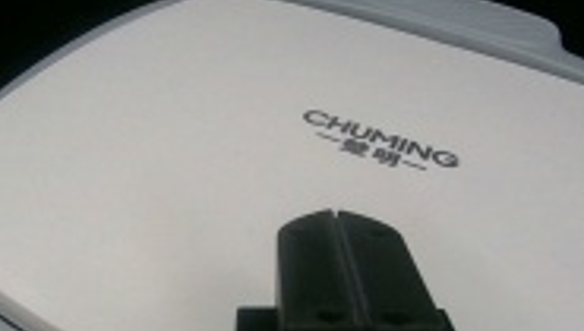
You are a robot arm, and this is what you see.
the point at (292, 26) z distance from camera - 0.210 m
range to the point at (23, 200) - 0.140 m
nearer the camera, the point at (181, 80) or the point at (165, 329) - The point at (165, 329)
